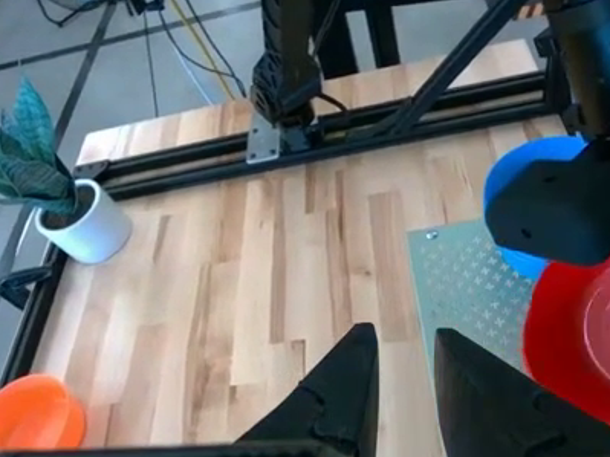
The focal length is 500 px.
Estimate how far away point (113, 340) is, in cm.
61.9
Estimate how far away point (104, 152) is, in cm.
82.9
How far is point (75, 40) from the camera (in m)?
2.975
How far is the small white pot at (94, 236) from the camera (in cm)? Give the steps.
Real span ≈ 9.3 cm
Opposite edges: (60, 247), (110, 197)
Span in the image = √((110 - 60)² + (247 - 197)²) = 71 px
Depth = focal length × real span / span in the image = 500 × 9.3 / 71 = 65.5 cm
